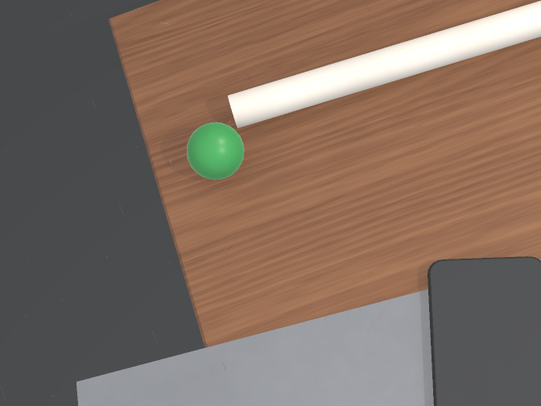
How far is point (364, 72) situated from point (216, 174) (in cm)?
12.7

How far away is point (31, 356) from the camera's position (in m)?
1.45

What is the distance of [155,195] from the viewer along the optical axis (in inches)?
62.05

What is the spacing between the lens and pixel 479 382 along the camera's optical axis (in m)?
0.50

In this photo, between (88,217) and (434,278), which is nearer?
(434,278)

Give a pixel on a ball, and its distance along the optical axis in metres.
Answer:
(215, 151), 0.583 metres

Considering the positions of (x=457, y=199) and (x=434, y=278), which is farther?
(x=457, y=199)

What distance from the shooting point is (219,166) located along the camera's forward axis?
58.7 centimetres

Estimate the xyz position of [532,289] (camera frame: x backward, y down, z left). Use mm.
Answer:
(-522, 52, -157)

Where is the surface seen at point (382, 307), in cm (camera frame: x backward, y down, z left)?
(-54.2, 6.5, -6.9)

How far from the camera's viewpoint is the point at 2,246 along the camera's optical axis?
62.08 inches

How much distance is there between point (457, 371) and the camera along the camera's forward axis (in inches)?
19.84

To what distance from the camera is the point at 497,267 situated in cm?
53.3

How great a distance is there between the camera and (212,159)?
1.917ft

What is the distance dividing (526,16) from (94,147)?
1.17 m

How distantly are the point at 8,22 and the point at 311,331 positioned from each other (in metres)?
1.53
